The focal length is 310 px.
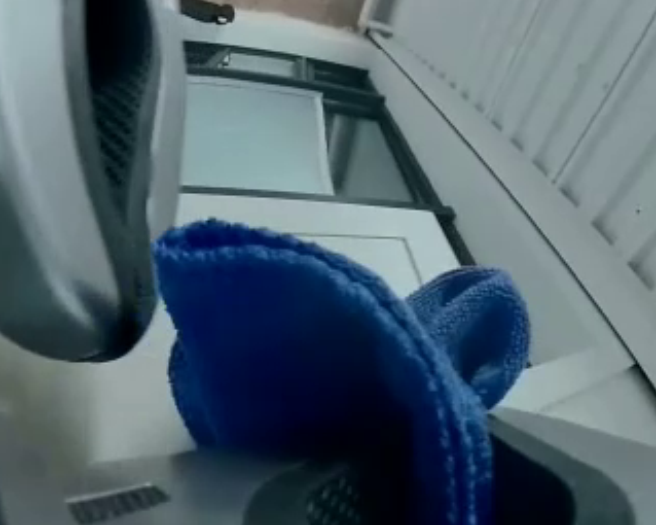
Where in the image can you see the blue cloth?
(328, 361)

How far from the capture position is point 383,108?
103.84 inches

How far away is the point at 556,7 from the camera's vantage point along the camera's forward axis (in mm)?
987

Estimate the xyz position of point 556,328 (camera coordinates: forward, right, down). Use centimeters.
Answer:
(82.1, 72.7, 23.5)

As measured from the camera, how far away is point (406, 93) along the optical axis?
2294 mm

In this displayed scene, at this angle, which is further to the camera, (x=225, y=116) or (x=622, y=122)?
(x=225, y=116)

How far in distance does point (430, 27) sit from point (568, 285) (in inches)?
108.44

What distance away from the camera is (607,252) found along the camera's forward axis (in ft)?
2.72

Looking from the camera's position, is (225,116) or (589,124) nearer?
(589,124)

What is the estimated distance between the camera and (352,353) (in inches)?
3.39

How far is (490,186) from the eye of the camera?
1235 mm

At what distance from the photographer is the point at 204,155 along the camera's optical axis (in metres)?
1.75

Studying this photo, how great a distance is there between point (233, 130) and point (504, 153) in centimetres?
163.9

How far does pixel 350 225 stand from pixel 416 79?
2587mm

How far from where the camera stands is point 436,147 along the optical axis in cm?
175.1

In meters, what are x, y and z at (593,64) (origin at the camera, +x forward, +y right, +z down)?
(0.843, 1.053, -0.875)

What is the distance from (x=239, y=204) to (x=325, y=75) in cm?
347.6

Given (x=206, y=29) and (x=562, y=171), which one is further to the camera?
(x=206, y=29)
